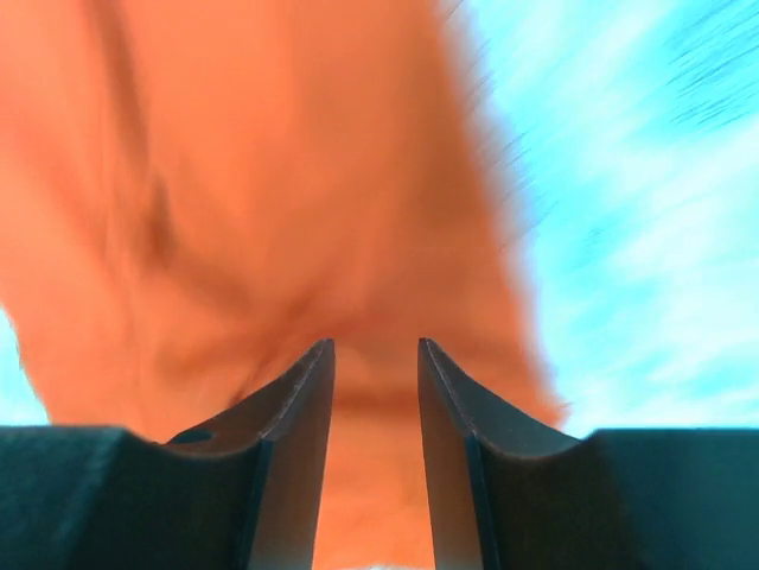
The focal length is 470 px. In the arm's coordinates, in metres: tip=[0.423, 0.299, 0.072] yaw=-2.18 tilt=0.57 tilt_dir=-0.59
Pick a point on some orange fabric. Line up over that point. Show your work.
Orange fabric: at (241, 181)
Going straight down, the gripper lands at: (378, 302)
Offset right in the image: about -0.053 m
Offset up in the image: about 0.050 m
Image right, in the arm's axes = (cos(yaw), sin(yaw)) = (cos(-2.18), sin(-2.18)) = (-0.572, -0.820)
Image up, in the arm's axes = (-sin(yaw), cos(yaw)) = (0.820, -0.572)
Move = offset right * image right + offset up * image up = -0.053 * (-0.572, -0.820) + 0.050 * (0.820, -0.572) = (0.071, 0.015) m
Target = tip + move = (0.423, 0.299) + (0.071, 0.015) = (0.494, 0.314) m
Length of the move = sqrt(0.071^2 + 0.015^2) = 0.073 m
Already lined up (within 0.02 m)? 0.073 >= 0.02, so no
